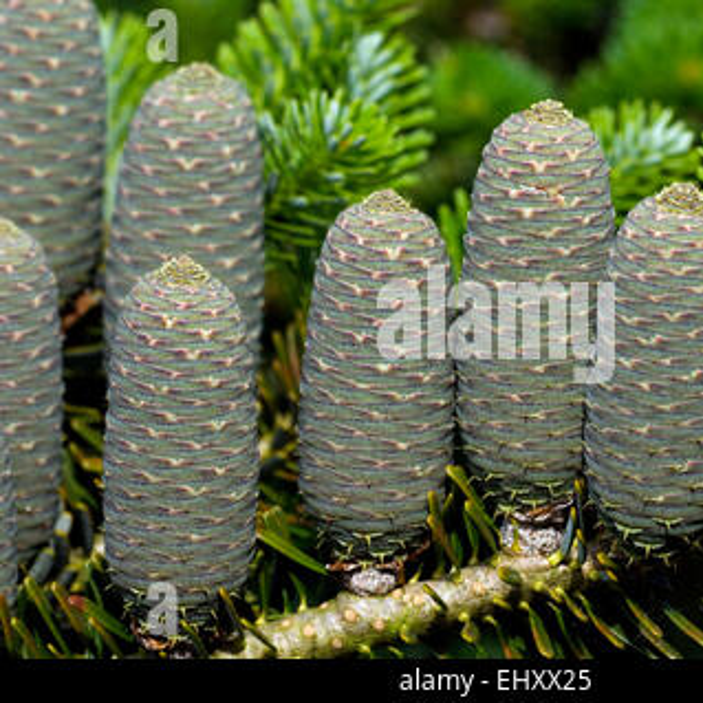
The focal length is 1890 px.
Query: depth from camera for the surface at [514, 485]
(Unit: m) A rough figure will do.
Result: Around 0.30 m
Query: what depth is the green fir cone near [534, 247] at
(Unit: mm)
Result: Around 289 mm
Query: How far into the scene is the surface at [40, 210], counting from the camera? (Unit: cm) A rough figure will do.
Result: Around 33 cm
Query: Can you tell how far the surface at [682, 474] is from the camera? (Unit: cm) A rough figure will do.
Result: Around 29 cm
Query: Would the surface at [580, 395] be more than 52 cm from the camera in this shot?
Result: No
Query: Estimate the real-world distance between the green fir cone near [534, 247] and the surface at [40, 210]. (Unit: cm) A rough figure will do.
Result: Around 9 cm
